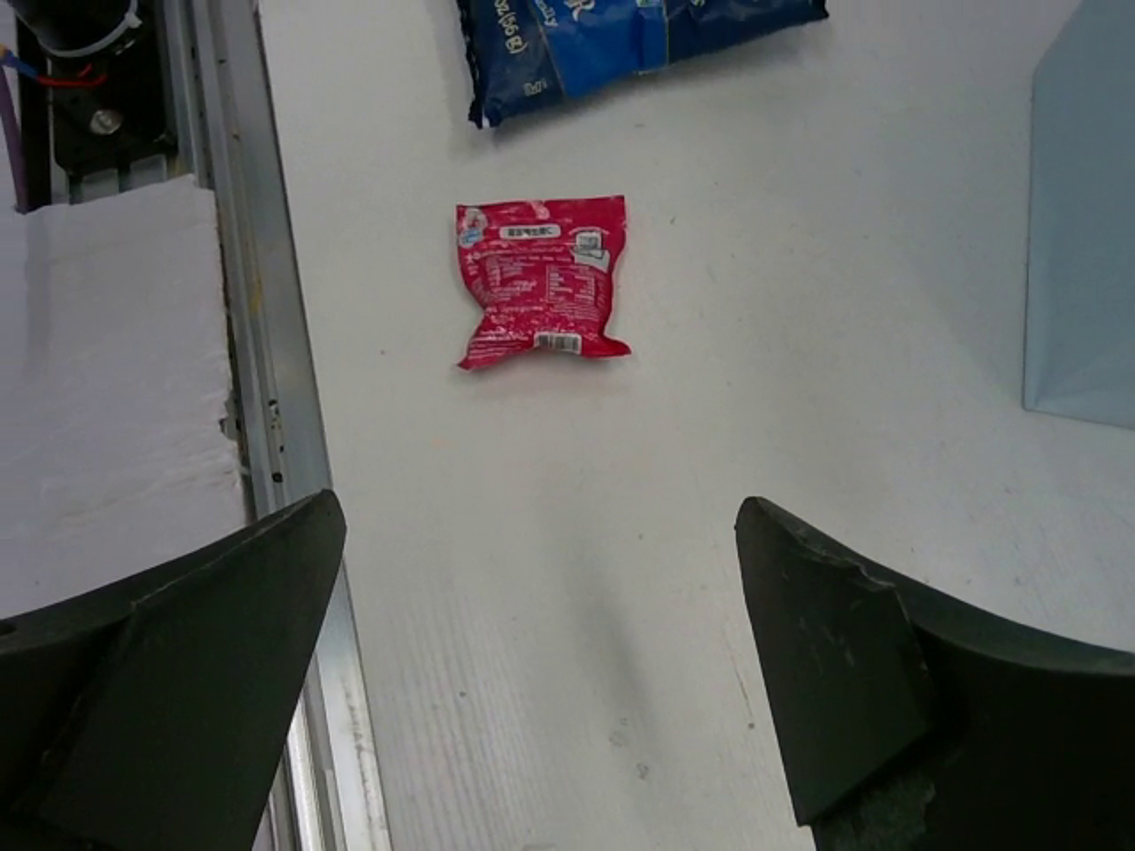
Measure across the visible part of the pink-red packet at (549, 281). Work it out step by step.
Actual size ≈ 7.4 cm
Opposite edges: (465, 286), (612, 279)
Apparent size = √((612 - 465)² + (286 - 279)²) = 147 px
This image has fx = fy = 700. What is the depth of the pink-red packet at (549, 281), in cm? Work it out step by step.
Distance from the camera = focal length · actual size / apparent size = 700 · 7.4 / 147 = 35.2 cm
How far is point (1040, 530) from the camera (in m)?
0.300
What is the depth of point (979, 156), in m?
0.366
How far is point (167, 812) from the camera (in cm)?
8.6
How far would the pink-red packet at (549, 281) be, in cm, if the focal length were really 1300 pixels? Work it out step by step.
Distance from the camera = focal length · actual size / apparent size = 1300 · 7.4 / 147 = 65.4 cm
